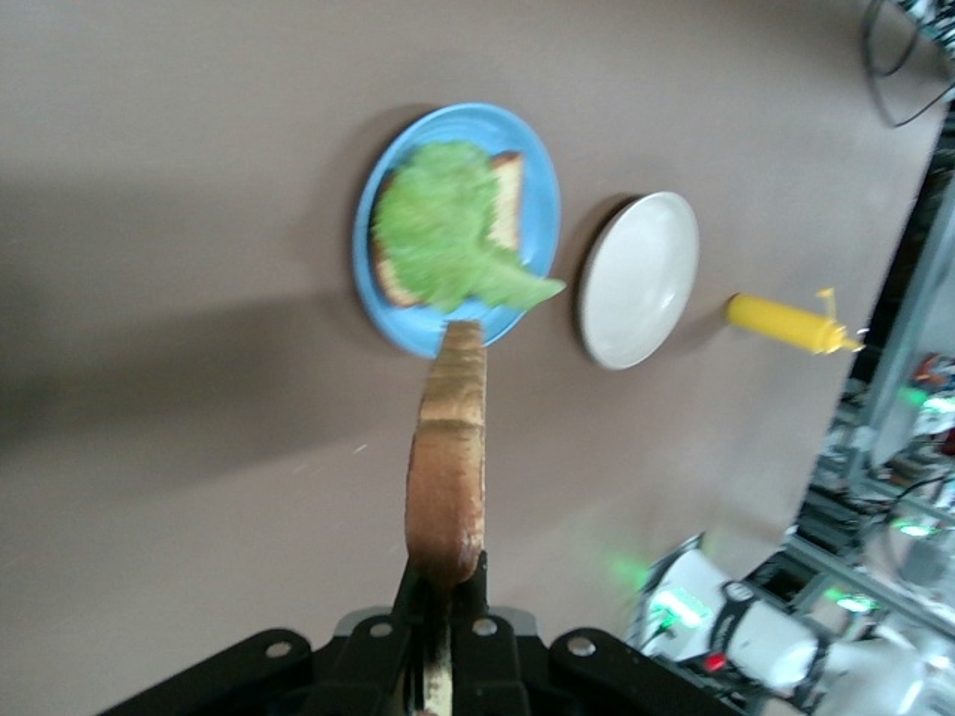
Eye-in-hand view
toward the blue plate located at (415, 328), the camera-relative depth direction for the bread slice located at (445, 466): farther
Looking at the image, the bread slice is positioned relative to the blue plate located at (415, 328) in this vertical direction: down.
